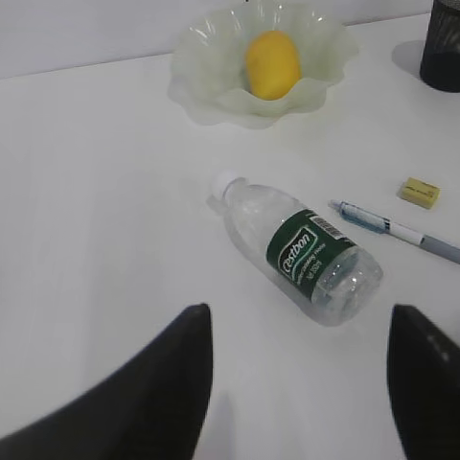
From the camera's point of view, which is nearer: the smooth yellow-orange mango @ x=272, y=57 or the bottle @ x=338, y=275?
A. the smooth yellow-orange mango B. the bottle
B
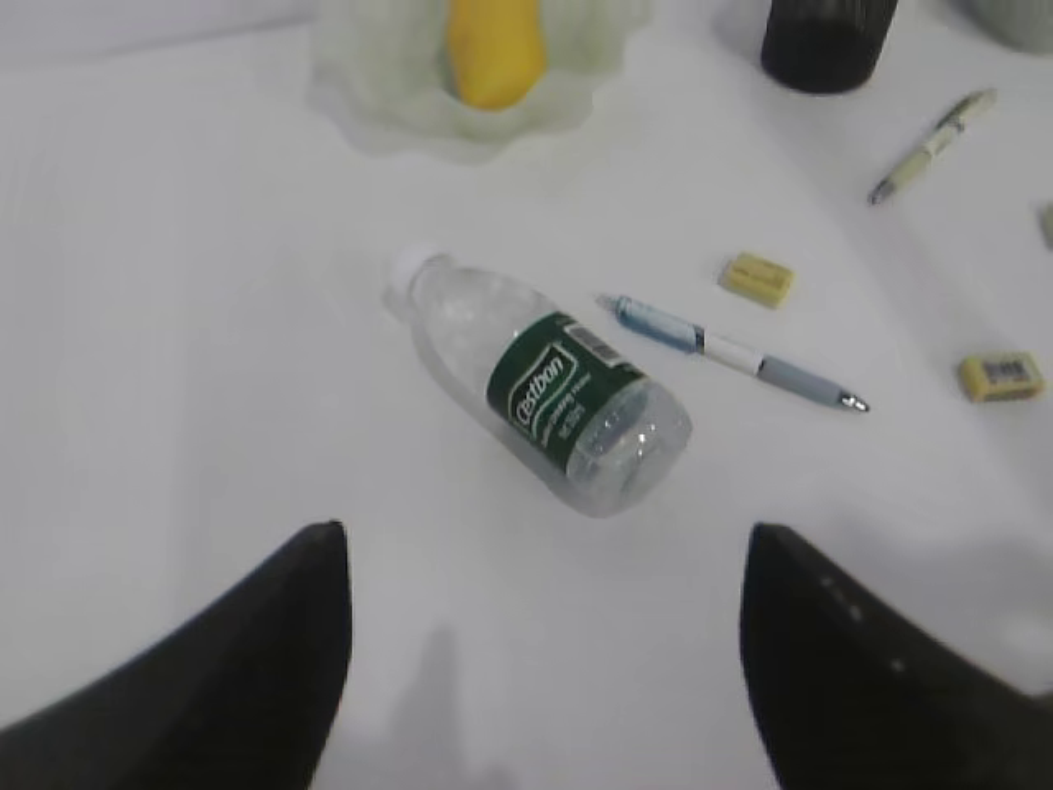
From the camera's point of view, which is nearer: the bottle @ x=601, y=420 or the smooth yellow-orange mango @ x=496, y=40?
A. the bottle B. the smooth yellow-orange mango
A
